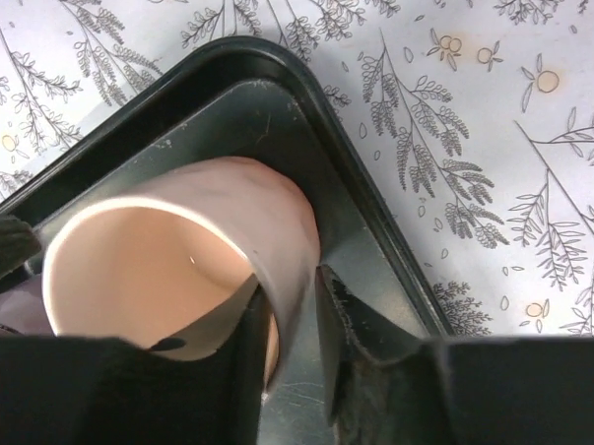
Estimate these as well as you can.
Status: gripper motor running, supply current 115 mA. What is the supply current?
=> The supply current is 115 mA.
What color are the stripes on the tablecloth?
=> It has a leafy plant pattern, not stripes.
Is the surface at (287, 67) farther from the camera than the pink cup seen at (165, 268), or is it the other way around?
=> The pink cup seen at (165, 268)
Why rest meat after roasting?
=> Resting lets the juices settle so the meat stays moist when cut.
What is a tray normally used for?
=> A tray is normally used for holding or carrying items.
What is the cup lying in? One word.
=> Tray
